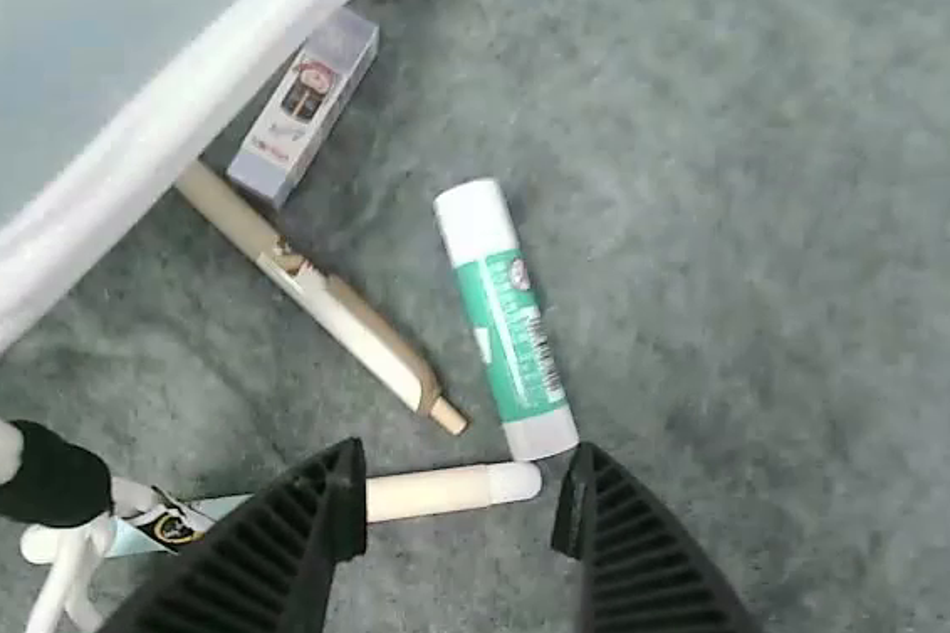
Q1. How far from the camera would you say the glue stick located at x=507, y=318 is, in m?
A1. 0.216 m

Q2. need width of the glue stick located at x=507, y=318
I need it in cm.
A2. 2.0 cm

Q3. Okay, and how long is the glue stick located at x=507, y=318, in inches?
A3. 3.2 in

